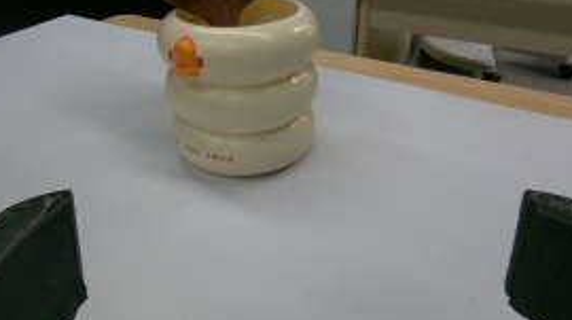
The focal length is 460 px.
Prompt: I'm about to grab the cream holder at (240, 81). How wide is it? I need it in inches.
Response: ~3.8 inches

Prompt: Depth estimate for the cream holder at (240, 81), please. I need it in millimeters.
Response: ~265 millimeters

